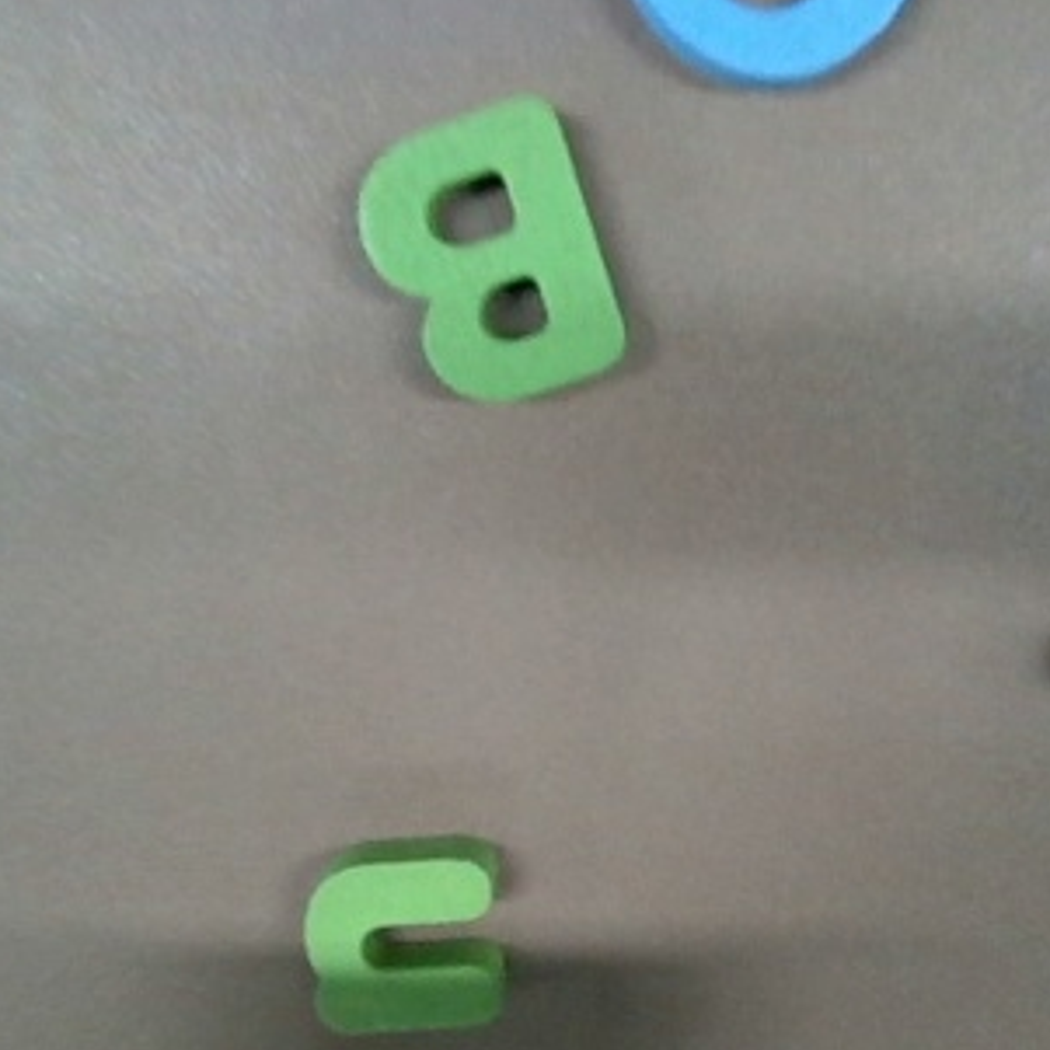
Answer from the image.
1. The green letter at (518, 144): how wide? A rough figure will do. Reply in plain English.
A grasp on the green letter at (518, 144) requires a jaw opening of about 23 mm.
